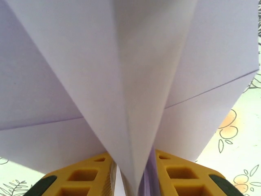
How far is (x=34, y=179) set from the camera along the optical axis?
0.101 metres

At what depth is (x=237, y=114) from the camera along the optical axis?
0.083m

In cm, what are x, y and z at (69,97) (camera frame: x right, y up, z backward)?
(-3.2, 0.0, -8.6)

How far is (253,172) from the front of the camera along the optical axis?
0.334 feet

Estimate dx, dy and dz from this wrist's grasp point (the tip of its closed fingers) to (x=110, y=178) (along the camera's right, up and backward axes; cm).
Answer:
(-1.1, -0.7, 1.0)

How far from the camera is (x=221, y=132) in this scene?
0.288ft

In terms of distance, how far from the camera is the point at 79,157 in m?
0.099

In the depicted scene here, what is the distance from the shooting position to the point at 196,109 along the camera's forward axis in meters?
0.083

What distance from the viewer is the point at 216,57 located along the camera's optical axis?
0.072 m

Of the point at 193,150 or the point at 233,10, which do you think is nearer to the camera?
the point at 233,10

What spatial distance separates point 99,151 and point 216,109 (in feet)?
0.228

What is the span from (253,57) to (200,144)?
5.1 centimetres

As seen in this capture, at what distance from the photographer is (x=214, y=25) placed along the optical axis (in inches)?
2.66

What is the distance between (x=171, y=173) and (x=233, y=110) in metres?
0.046

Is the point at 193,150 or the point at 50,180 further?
the point at 193,150

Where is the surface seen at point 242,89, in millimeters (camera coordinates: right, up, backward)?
(56, 4, -79)

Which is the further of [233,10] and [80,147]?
[80,147]

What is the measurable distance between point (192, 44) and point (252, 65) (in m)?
0.030

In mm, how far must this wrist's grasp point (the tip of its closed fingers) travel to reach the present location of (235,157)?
63

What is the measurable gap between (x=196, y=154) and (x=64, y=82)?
0.085 metres

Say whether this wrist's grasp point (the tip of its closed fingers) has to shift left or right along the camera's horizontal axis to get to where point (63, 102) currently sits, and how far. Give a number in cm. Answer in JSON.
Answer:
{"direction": "left", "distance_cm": 3.7}

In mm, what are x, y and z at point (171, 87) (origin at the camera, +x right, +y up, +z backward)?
(21, 5, -80)

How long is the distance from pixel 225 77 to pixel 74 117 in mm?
80

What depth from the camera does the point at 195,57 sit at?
73 millimetres
